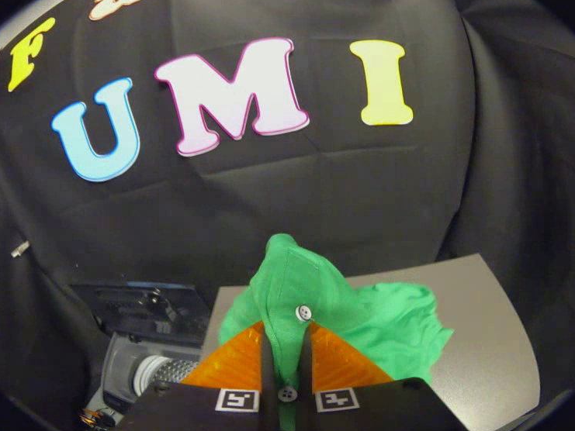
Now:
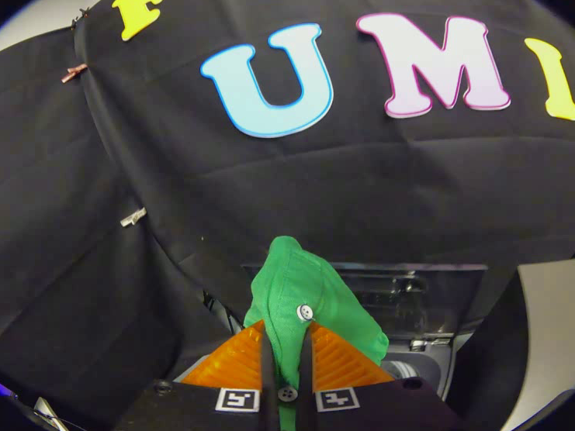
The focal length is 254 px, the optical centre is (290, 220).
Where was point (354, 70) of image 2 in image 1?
[157, 116]
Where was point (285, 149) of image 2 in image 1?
[112, 190]
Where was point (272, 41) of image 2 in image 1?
[97, 97]
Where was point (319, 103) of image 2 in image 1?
[130, 150]
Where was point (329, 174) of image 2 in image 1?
[144, 209]
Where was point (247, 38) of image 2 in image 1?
[82, 95]
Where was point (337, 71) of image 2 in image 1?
[144, 119]
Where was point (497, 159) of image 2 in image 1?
[299, 180]
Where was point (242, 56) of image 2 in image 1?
[77, 112]
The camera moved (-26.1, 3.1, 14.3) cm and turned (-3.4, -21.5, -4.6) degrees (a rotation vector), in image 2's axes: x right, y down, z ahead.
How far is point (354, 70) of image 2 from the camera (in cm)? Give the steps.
In image 1: (157, 116)
Lens distortion: too large to triangulate
Depth: about 47.8 cm
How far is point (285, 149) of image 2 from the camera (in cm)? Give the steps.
In image 1: (112, 190)
Lens distortion: too large to triangulate
Depth: about 64.7 cm
